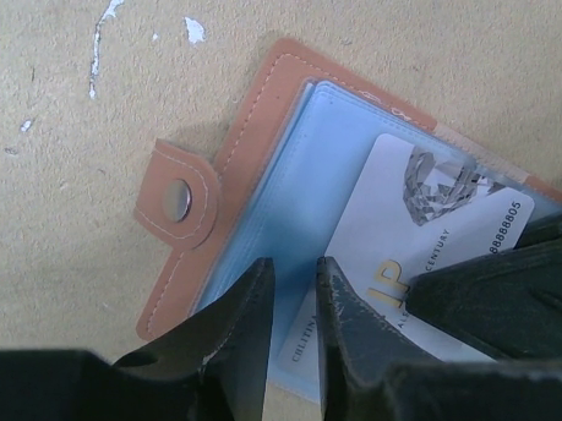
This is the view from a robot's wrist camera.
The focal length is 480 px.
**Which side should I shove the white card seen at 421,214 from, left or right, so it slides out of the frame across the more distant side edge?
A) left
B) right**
B) right

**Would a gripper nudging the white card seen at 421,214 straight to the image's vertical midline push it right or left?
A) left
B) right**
A) left

